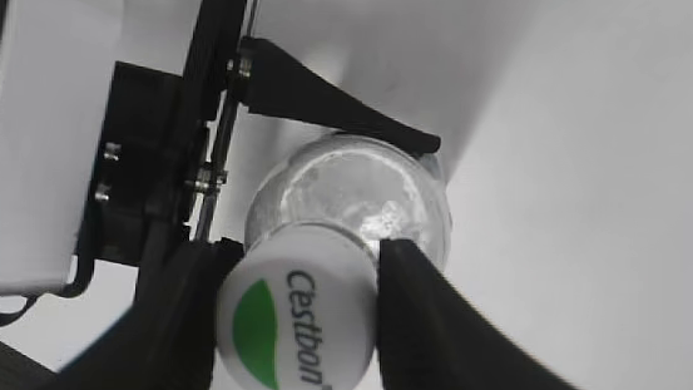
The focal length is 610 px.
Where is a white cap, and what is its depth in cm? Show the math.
Pixel: (297, 302)
Opposite edges: (218, 314), (375, 318)
Size in pixels = √((375 - 218)² + (318 - 314)²) = 157 px
Physical size ≈ 2.9 cm
Distance = focal length × physical size / size in pixels = 610 × 2.9 / 157 = 11.3 cm
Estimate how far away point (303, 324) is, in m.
0.112
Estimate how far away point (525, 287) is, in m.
0.281
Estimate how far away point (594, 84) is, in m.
0.256
